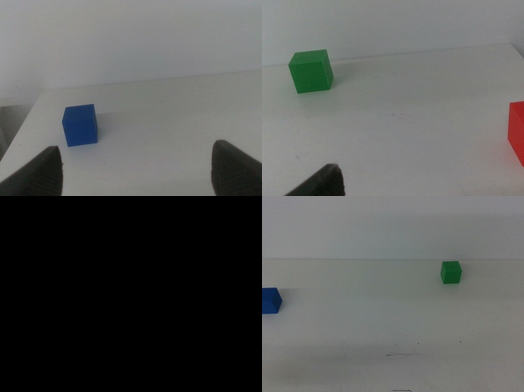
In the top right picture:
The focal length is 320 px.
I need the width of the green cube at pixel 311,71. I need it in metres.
Somewhere near 0.061 m.

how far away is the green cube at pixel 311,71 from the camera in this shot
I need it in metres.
0.508 m.

